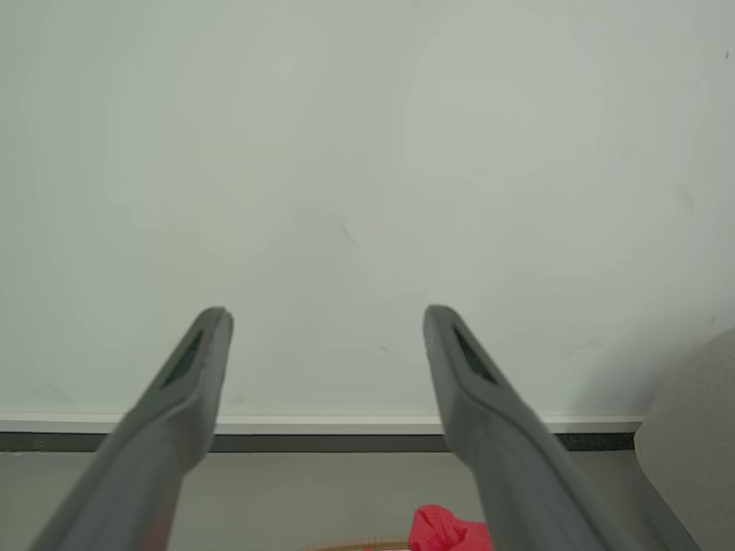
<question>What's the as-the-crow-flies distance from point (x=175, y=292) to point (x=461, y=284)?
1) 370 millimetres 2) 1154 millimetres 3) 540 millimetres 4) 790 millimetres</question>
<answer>1) 370 millimetres</answer>
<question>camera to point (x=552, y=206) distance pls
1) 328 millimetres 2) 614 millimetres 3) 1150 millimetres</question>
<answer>2) 614 millimetres</answer>
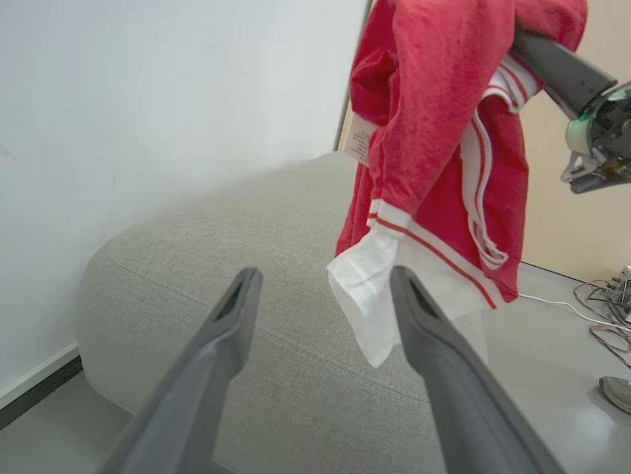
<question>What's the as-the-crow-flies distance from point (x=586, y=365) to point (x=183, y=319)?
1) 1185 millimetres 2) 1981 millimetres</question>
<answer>1) 1185 millimetres</answer>
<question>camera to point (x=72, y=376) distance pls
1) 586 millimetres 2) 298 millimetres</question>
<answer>1) 586 millimetres</answer>
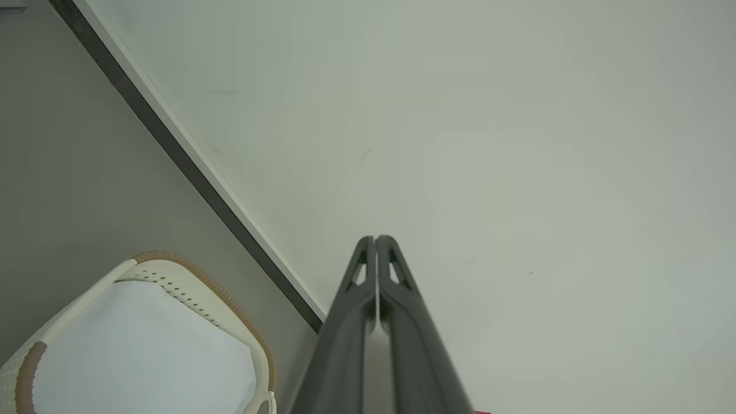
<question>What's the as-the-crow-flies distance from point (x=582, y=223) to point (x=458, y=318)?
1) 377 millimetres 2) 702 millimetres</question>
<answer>1) 377 millimetres</answer>
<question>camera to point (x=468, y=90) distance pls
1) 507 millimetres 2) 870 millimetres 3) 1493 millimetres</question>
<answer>1) 507 millimetres</answer>
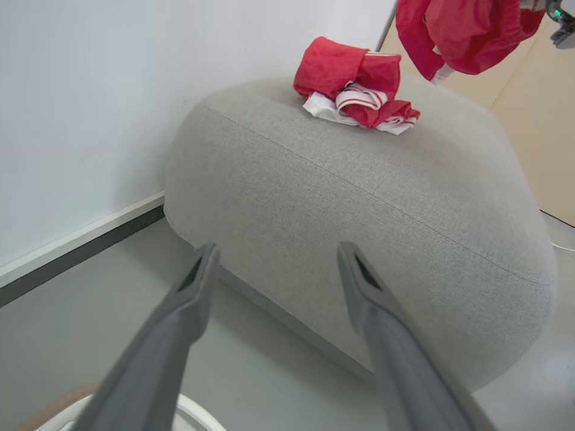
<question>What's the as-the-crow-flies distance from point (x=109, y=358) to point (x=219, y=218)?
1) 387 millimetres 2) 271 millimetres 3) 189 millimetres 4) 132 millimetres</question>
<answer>2) 271 millimetres</answer>
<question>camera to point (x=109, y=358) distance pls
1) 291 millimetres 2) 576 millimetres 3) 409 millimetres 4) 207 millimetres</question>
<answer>3) 409 millimetres</answer>
